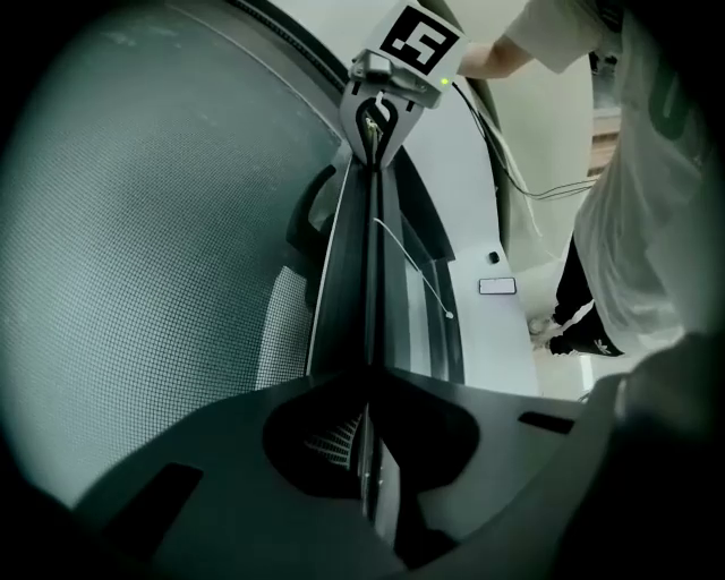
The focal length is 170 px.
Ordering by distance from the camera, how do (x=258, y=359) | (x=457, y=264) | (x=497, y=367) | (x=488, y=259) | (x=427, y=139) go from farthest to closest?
(x=457, y=264)
(x=488, y=259)
(x=497, y=367)
(x=427, y=139)
(x=258, y=359)

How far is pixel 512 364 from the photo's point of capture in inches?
20.10

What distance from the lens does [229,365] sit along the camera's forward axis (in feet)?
0.335

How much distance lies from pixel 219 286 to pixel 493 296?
2.915 feet

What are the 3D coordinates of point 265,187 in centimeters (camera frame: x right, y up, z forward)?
(-10.6, 10.9, 15.8)

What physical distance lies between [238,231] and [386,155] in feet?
0.620

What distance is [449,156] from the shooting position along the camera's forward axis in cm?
42.9

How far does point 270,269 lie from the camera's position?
0.147 meters

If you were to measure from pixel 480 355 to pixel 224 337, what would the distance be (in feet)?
2.651

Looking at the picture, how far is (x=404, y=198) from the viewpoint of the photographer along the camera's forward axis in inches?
22.20

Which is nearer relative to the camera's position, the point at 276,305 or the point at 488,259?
the point at 276,305

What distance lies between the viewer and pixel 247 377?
0.359ft

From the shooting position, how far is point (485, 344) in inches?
23.81

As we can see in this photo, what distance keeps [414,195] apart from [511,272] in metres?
0.575

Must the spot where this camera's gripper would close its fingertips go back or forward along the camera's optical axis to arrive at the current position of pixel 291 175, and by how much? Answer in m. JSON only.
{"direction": "forward", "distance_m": 0.080}

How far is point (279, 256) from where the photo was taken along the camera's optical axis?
15.7 centimetres

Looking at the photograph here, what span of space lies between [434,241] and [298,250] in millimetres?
734

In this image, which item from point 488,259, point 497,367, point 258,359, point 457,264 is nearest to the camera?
point 258,359

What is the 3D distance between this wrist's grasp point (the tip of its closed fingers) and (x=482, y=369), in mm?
718

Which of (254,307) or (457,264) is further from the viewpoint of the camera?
(457,264)

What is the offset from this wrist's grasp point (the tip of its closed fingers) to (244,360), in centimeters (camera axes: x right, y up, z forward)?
(-10.0, -0.4, 0.1)

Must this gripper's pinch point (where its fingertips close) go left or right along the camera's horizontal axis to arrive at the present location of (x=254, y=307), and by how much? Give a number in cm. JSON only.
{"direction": "left", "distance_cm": 9.8}

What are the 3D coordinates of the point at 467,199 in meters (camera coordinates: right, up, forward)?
(0.407, 0.339, 0.565)

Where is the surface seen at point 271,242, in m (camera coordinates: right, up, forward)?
(-0.089, 0.043, 0.153)

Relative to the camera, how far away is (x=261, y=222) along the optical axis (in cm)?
14.8

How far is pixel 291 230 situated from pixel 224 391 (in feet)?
0.506

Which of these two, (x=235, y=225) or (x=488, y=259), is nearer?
(x=235, y=225)
